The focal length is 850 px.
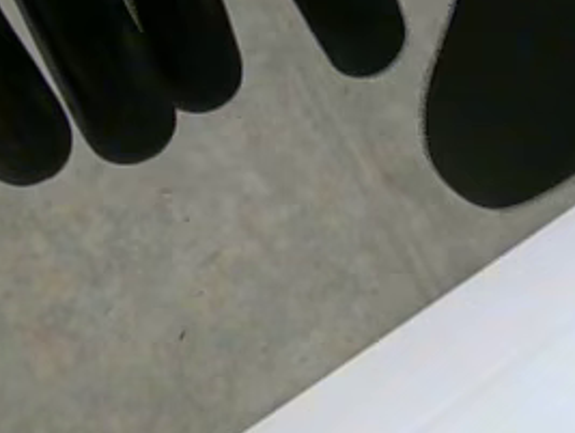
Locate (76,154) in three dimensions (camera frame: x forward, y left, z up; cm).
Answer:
(66.9, 16.9, 5.0)

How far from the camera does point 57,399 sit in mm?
684

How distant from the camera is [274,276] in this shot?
72.2 centimetres

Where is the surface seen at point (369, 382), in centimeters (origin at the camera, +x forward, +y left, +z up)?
(67.6, -6.4, -13.0)

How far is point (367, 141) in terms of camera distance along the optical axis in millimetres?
733

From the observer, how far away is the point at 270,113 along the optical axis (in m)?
0.71

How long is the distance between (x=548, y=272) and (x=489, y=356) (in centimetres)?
11.6

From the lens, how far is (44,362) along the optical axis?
67.8 cm

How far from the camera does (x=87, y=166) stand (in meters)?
0.67

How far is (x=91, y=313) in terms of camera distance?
684mm

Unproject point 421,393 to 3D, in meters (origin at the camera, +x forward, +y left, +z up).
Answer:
(0.615, -0.094, -0.125)

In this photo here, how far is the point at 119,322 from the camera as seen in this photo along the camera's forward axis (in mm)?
691

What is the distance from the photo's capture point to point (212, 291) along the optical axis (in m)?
0.71
